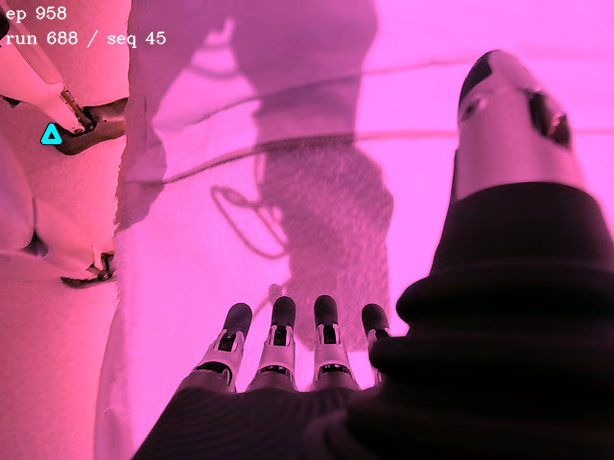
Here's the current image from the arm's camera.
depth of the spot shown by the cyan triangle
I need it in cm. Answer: 59.1 centimeters.
